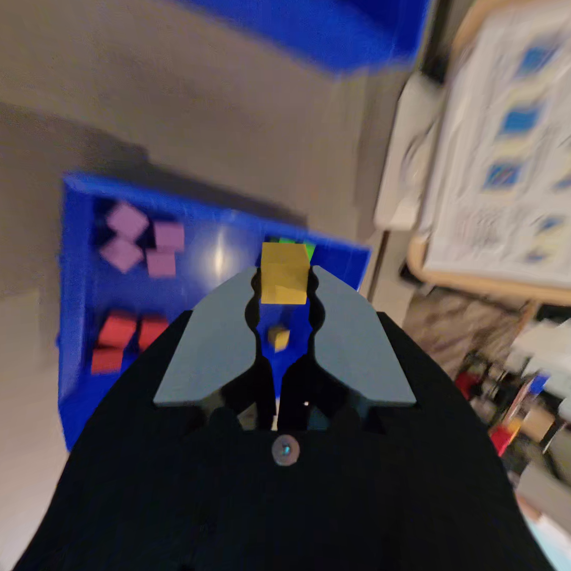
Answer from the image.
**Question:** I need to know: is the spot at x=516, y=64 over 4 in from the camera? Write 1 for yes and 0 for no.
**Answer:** 1

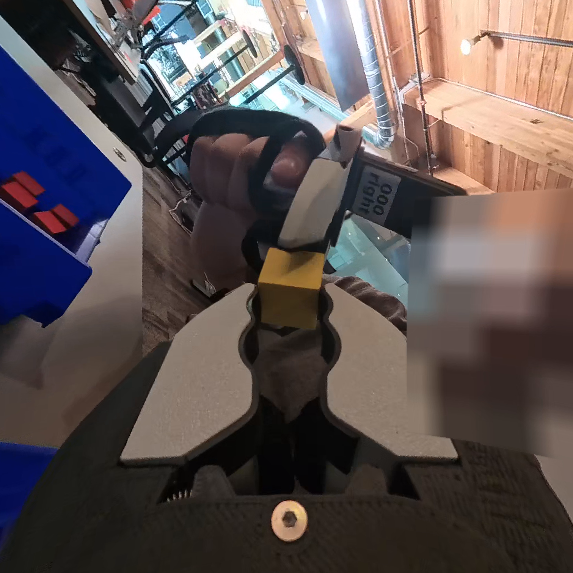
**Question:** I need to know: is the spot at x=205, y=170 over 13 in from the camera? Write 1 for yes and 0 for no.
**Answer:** 0

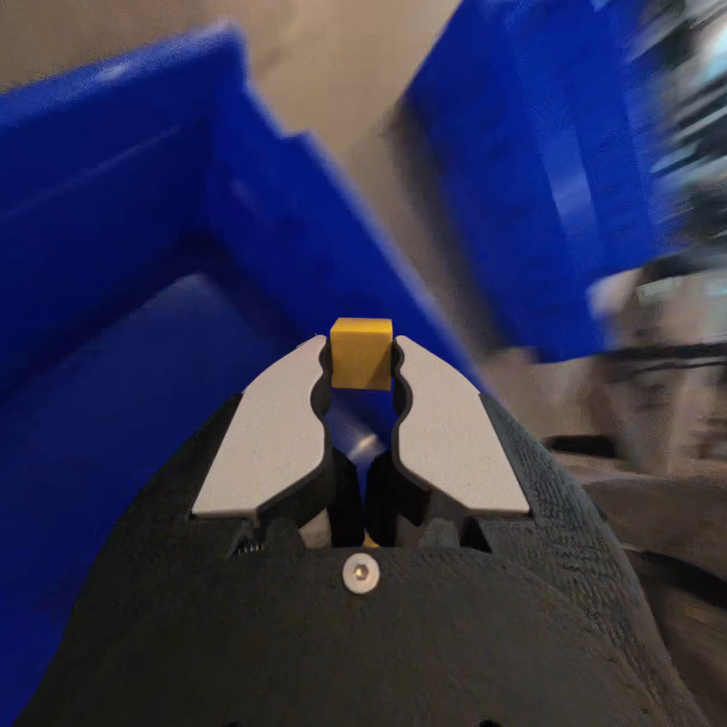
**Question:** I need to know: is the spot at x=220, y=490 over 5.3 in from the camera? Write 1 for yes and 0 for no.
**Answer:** 0

